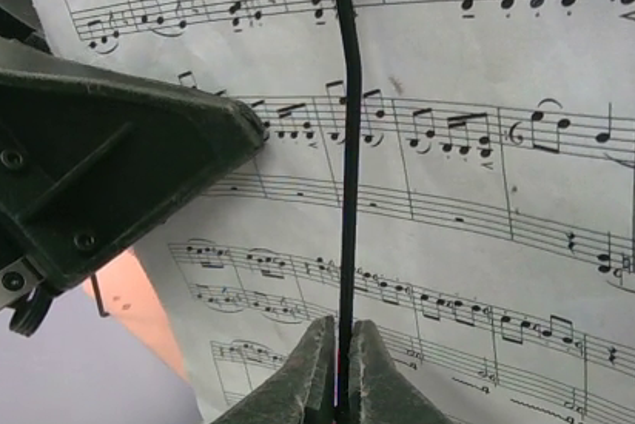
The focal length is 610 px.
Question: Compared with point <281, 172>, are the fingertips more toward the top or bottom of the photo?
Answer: Bottom.

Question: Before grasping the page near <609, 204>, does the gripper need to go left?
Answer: No.

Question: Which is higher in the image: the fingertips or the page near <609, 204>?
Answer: The page near <609, 204>.

